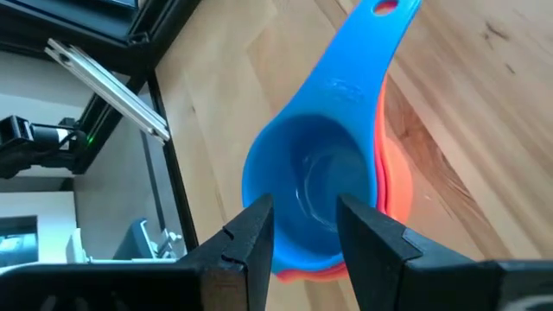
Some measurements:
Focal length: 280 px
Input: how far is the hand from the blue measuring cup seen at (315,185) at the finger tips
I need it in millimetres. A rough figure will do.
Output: 44 millimeters
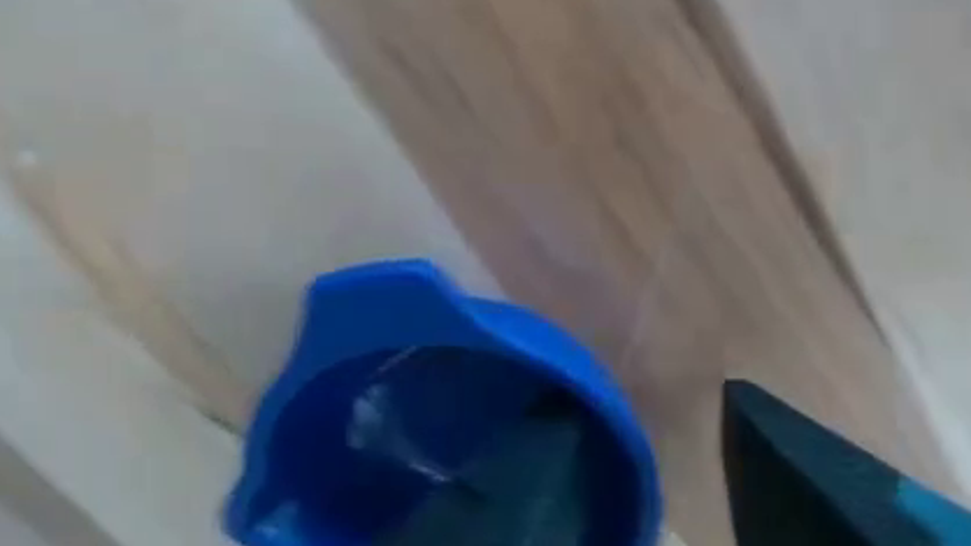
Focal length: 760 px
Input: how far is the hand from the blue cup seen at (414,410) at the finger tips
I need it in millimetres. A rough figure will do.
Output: 35 millimeters
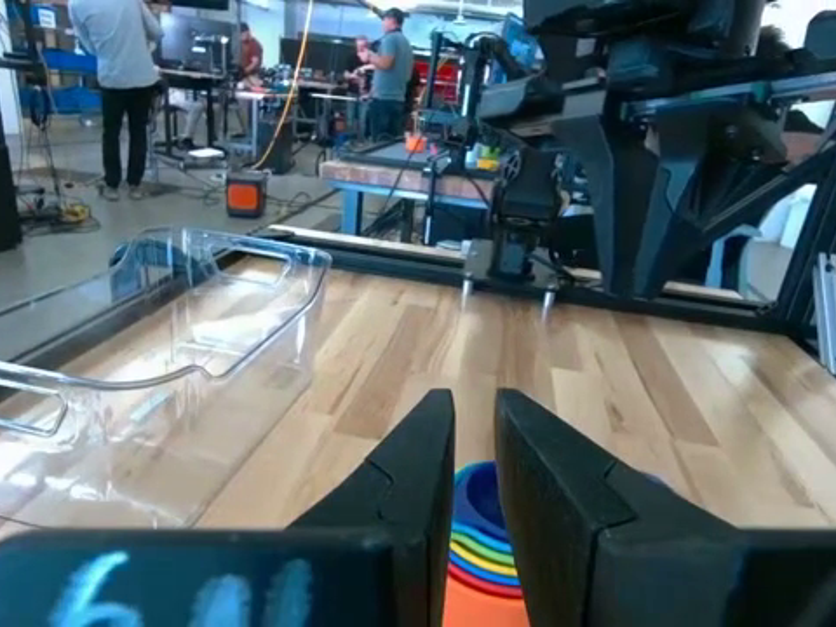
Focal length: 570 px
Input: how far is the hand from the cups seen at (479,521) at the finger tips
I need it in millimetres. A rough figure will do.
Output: 151 millimeters
